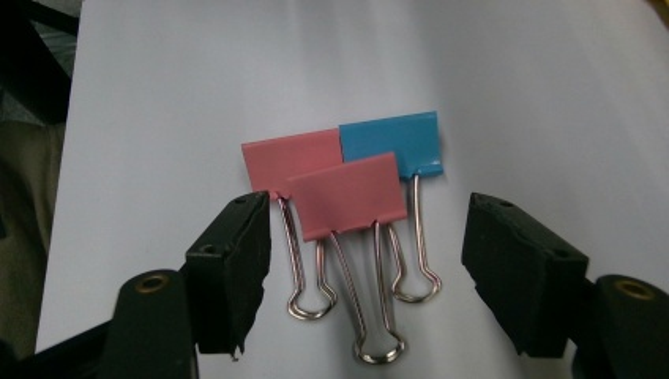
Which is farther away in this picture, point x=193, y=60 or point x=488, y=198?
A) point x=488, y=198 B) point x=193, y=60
B) point x=193, y=60
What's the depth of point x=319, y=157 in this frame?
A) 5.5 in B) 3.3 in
A) 5.5 in
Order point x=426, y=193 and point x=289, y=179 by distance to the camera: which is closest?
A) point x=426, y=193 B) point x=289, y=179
B) point x=289, y=179
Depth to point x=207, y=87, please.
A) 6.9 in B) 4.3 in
A) 6.9 in
